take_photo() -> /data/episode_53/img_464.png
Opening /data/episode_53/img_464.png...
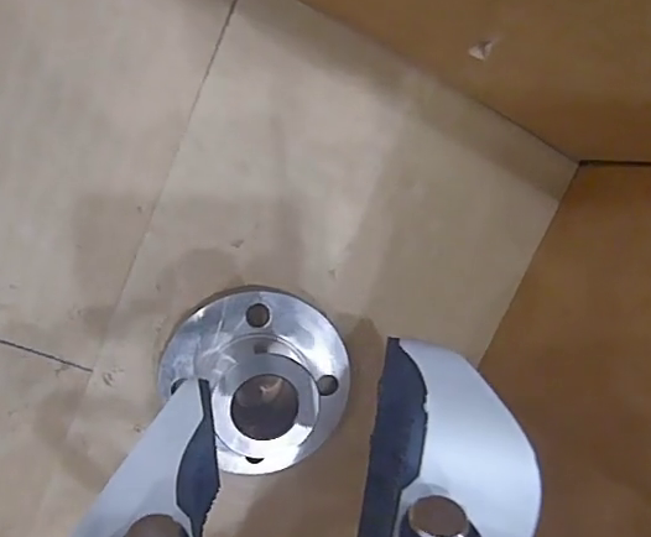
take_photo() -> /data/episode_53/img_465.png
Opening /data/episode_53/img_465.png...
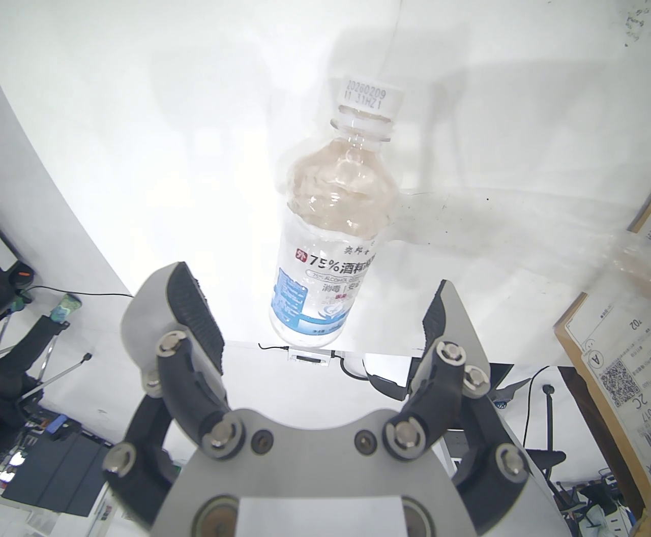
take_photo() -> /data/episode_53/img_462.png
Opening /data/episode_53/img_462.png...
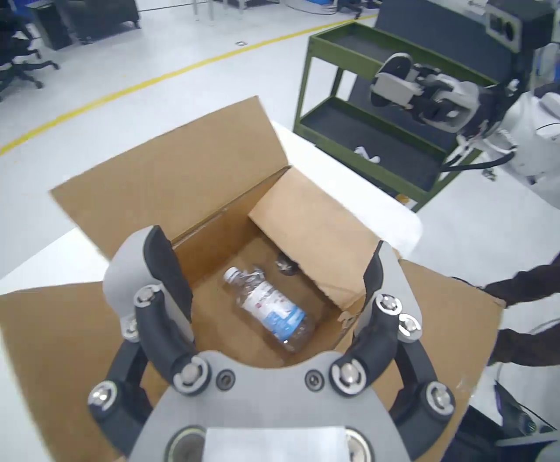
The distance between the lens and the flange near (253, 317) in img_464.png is 165 millimeters.
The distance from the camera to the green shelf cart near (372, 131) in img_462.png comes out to 1016 millimeters.
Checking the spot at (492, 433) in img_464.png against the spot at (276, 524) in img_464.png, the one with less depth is the spot at (492, 433) in img_464.png.
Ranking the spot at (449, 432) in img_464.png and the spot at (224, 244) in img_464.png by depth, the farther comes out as the spot at (224, 244) in img_464.png.
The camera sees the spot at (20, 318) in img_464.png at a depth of 156 millimeters.
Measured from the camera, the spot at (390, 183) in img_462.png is 855 millimeters away.
